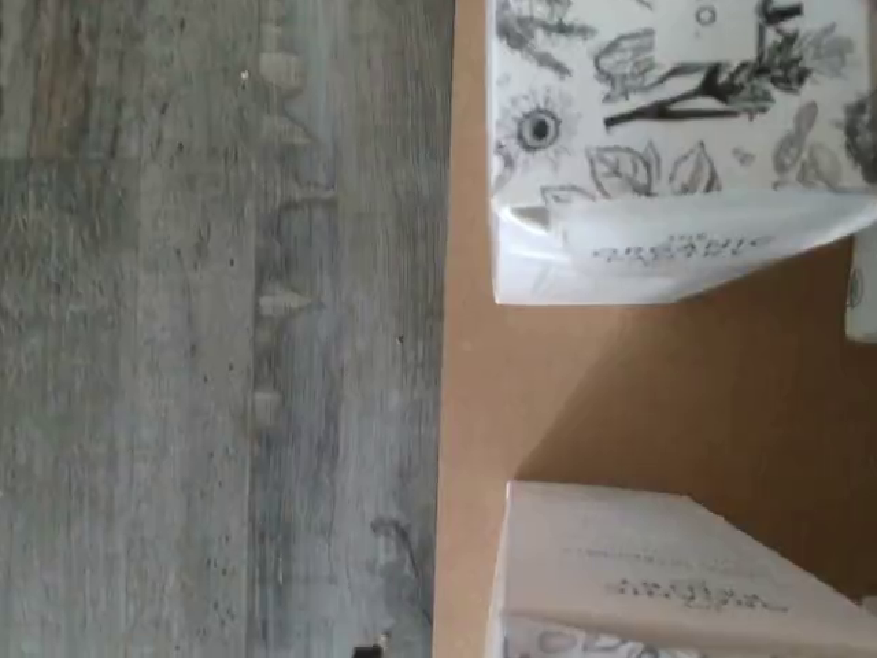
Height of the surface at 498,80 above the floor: 25.2 cm.
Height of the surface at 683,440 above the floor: 7.5 cm.
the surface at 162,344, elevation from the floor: 0.0 cm.
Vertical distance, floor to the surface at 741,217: 25.1 cm.
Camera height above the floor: 38.0 cm.
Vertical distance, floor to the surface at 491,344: 7.1 cm.
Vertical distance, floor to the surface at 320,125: 0.0 cm.
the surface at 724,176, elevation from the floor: 26.0 cm.
